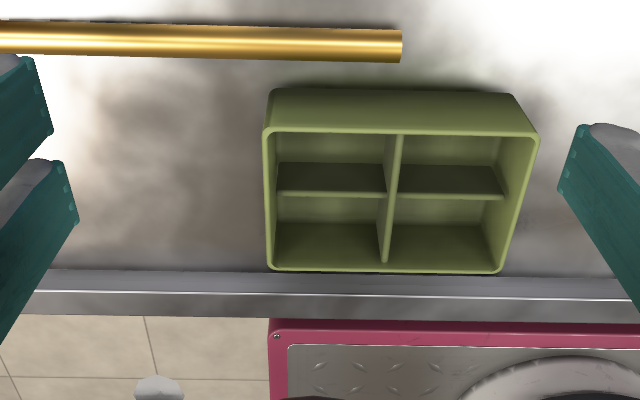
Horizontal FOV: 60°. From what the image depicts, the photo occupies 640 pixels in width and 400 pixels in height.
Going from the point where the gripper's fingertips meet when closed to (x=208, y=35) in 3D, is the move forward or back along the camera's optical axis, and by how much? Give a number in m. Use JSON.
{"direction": "forward", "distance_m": 0.128}

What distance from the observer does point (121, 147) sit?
0.311m

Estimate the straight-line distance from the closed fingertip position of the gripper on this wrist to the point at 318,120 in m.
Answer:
0.129

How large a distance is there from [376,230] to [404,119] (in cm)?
9.0

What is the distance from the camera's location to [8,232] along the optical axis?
112 mm

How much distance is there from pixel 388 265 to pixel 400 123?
87 millimetres

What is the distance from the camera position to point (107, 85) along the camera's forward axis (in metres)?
0.289

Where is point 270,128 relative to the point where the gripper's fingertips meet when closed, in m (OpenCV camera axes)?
(-0.021, -0.021, 0.121)

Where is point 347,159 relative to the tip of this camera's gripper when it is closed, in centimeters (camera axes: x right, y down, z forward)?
(1.7, -1.1, 18.0)

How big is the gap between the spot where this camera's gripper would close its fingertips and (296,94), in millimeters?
154

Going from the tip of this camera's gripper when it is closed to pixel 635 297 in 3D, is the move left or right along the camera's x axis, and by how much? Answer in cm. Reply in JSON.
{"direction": "right", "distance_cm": 6.1}

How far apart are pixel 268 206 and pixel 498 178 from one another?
0.422ft

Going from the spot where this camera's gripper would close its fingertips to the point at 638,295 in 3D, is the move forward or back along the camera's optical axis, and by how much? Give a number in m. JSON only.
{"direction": "back", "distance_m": 0.029}

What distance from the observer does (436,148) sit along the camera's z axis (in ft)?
1.011

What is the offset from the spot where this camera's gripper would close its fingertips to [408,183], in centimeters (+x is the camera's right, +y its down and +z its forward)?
(4.8, 0.3, 16.3)

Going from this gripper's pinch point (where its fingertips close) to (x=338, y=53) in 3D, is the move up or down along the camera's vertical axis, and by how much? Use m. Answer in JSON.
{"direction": "up", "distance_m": 0.058}

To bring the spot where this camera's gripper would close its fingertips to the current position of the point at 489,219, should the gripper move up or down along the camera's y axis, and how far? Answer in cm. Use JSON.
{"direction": "down", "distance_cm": 2.3}

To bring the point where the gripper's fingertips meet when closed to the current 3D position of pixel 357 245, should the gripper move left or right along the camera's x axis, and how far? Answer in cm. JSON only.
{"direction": "right", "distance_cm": 2.3}

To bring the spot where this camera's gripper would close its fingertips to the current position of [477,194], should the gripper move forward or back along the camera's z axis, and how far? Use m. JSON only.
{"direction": "forward", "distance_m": 0.156}

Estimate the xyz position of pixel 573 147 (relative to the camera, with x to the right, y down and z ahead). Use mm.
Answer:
(59, -12, 128)
